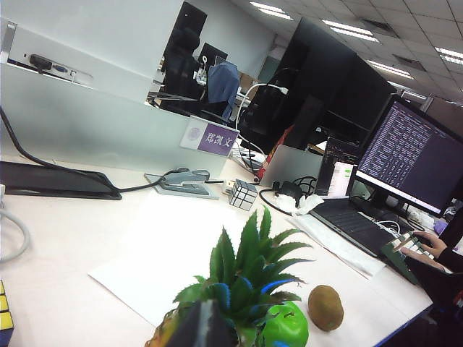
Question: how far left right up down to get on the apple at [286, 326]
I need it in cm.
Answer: Right 6.6 cm, then down 27.9 cm

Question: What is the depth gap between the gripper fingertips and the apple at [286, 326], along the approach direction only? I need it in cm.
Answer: Approx. 19.9 cm

